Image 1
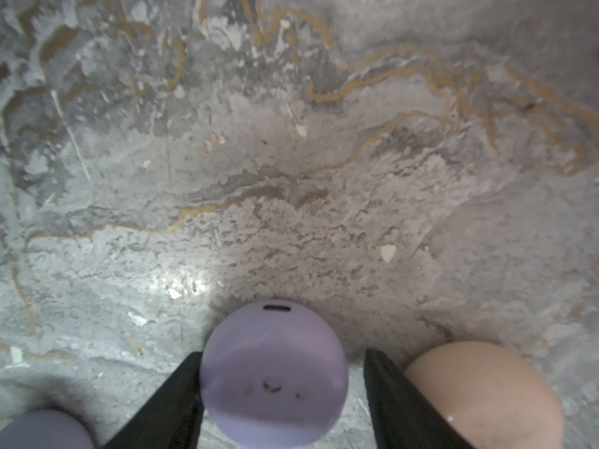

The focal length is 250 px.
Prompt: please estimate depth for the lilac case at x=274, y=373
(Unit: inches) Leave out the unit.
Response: 2.9

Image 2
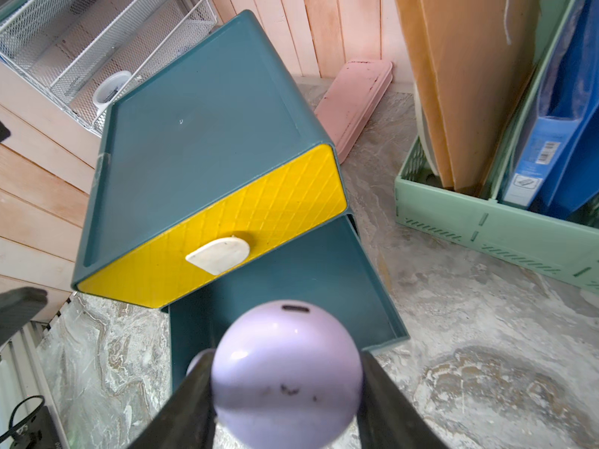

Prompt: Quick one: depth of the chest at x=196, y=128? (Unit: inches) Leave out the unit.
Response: 7.7

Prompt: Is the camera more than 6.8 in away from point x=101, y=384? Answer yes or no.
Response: yes

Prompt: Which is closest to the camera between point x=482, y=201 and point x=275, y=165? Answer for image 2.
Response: point x=275, y=165

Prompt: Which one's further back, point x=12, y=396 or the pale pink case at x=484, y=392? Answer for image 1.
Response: point x=12, y=396

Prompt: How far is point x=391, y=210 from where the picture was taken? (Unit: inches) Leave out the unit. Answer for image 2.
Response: 13.8

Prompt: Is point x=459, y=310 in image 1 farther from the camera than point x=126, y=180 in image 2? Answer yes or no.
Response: no

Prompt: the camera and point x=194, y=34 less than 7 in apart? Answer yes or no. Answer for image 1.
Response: yes

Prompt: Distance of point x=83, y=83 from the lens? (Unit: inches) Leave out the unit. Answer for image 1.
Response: 2.8

